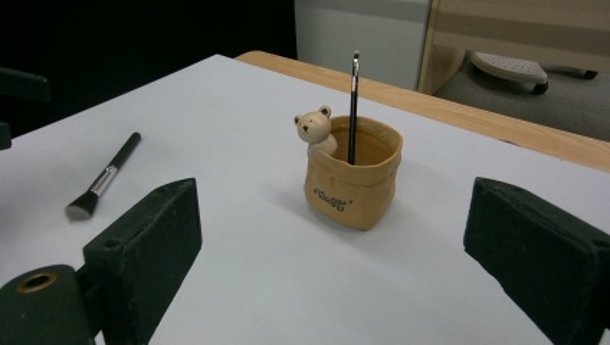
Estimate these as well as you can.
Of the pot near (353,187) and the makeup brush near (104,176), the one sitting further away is the makeup brush.
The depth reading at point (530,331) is 8.2 inches.
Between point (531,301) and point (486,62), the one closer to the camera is point (531,301).
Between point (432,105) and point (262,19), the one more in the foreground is point (432,105).
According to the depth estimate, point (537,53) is 46.2 inches from the camera.
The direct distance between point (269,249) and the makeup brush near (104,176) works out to 8.9 inches.
